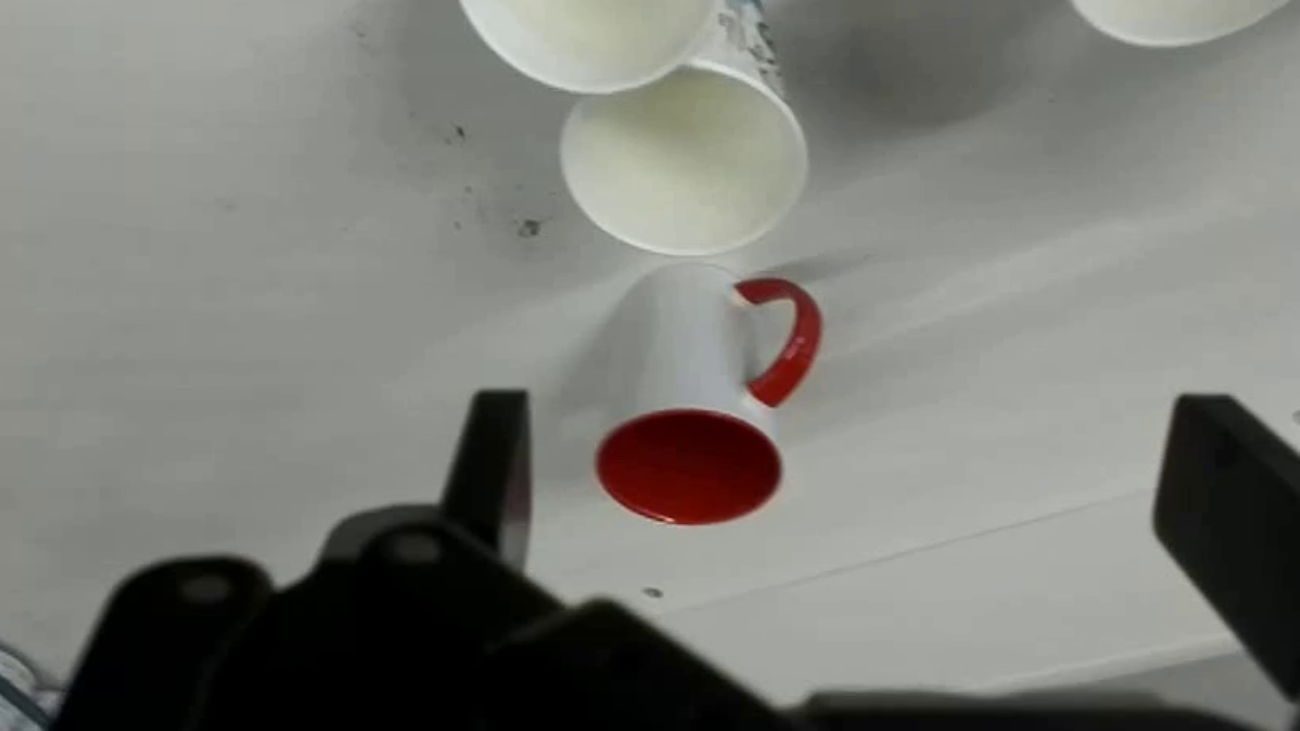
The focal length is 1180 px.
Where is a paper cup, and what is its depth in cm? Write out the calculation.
Position in the image: (686, 146)
Edge pixels: (601, 228), (779, 74)
Size in the image = √((779 − 601)² + (228 − 74)²) = 235 px
True size ≈ 8.9 cm
Distance from the camera = focal length × true size / size in the image = 1180 × 8.9 / 235 = 44.7 cm
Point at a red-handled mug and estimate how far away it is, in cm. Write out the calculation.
Position in the image: (686, 451)
Edge pixels: (680, 523), (729, 271)
Size in the image = √((729 − 680)² + (523 − 271)²) = 257 px
True size ≈ 12.7 cm
Distance from the camera = focal length × true size / size in the image = 1180 × 12.7 / 257 = 58.3 cm
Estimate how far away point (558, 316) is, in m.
0.632
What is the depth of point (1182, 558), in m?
0.154
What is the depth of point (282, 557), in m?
0.818
